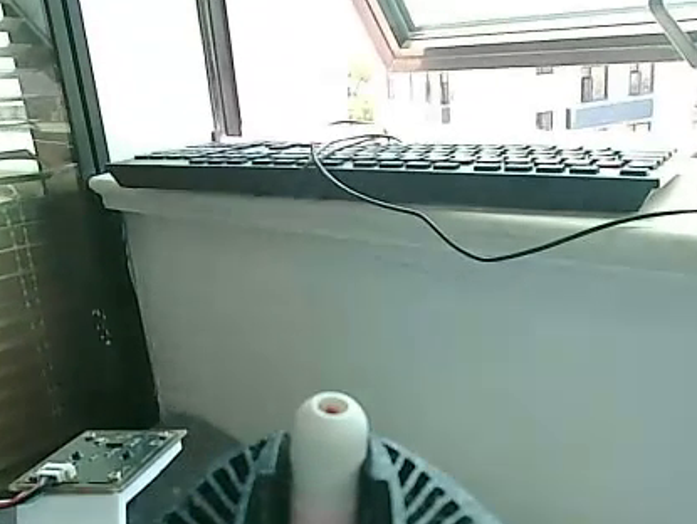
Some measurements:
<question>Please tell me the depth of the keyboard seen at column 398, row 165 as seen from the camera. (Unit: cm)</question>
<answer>Maybe 51.1cm.</answer>
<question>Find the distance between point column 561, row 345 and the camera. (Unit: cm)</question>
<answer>Roughly 48.7cm from the viewpoint.</answer>
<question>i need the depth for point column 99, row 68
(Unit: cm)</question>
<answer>Its depth is about 76.0cm.</answer>
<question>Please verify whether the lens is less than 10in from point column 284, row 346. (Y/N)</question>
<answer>N</answer>
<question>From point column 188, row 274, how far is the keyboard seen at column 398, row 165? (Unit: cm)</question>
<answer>Around 28.9cm, point to point.</answer>
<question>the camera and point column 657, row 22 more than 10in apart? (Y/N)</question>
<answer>Y</answer>
